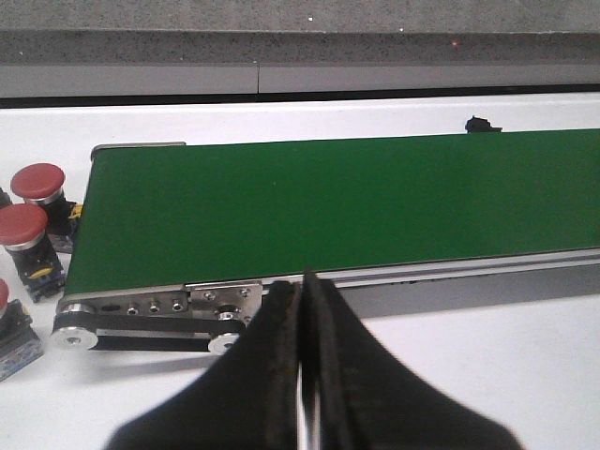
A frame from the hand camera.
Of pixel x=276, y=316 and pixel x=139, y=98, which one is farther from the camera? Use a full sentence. Out of pixel x=139, y=98 and pixel x=276, y=316, the one further from the camera is pixel x=139, y=98.
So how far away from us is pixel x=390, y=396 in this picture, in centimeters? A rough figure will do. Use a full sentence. In this image, the depth of pixel x=390, y=396 is roughly 7 cm.
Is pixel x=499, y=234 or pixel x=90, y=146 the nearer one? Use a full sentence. Between pixel x=499, y=234 and pixel x=90, y=146, the one that comes first in depth is pixel x=499, y=234.
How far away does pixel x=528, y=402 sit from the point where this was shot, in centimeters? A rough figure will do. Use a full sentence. The depth of pixel x=528, y=402 is 34 cm.
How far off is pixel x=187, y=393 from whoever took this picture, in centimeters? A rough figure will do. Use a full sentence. The camera sees pixel x=187, y=393 at a depth of 7 cm.
